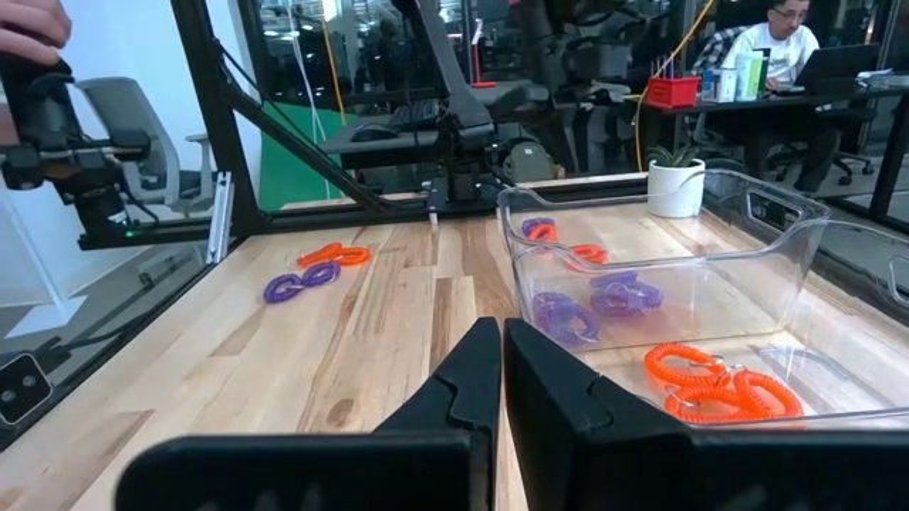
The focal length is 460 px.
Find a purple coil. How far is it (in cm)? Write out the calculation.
Pixel: (286, 286)
Endpoints: (263, 297), (300, 279)
Span in the image = √((300 - 263)² + (297 - 279)²) = 41 px
Actual span ≈ 4.8 cm
Distance = focal length × actual span / span in the image = 460 × 4.8 / 41 = 53.9 cm
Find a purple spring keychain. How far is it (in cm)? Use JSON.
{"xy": [531, 222], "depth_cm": 70.0}
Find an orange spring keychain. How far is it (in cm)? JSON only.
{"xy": [661, 371], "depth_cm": 34.6}
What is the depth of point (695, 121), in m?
2.645
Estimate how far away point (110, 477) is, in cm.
30.7
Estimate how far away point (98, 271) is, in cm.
258.2
